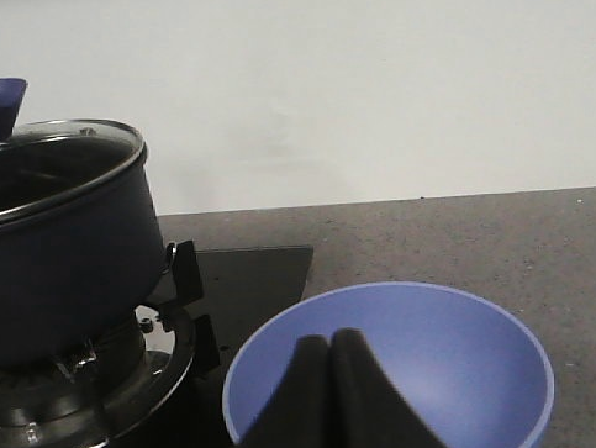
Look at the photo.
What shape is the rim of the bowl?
The bowl's rim is round, appearing as an oval from this angle.
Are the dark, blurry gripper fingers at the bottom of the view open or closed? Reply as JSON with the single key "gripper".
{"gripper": "closed"}
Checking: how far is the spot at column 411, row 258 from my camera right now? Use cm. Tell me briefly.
The distance from the camera to the spot at column 411, row 258 is 51.7 cm.
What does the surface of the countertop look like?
The countertop has a fine speckled pattern.
